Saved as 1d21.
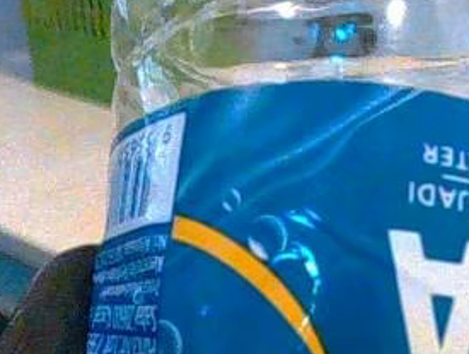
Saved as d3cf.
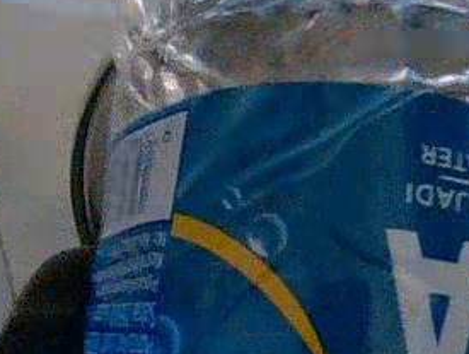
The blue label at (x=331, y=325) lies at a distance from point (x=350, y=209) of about 0.4 inches.
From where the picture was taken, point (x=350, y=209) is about 2.4 inches away.
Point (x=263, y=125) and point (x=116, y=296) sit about 0.9 inches from each other.
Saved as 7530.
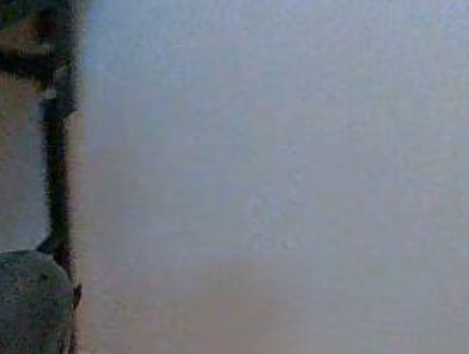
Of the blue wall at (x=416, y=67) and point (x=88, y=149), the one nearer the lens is the blue wall at (x=416, y=67).
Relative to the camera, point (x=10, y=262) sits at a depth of 3.6 inches.
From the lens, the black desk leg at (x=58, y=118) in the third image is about 27.7 inches away.
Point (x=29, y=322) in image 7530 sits 3.2 inches from the camera.
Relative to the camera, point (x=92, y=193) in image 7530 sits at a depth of 31.5 inches.
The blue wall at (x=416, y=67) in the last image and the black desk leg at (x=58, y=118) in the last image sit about 13.9 inches from each other.
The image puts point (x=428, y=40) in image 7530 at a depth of 23.9 inches.
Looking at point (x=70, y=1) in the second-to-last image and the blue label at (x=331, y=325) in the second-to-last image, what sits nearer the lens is the blue label at (x=331, y=325) in the second-to-last image.
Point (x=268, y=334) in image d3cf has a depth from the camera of 2.3 inches.
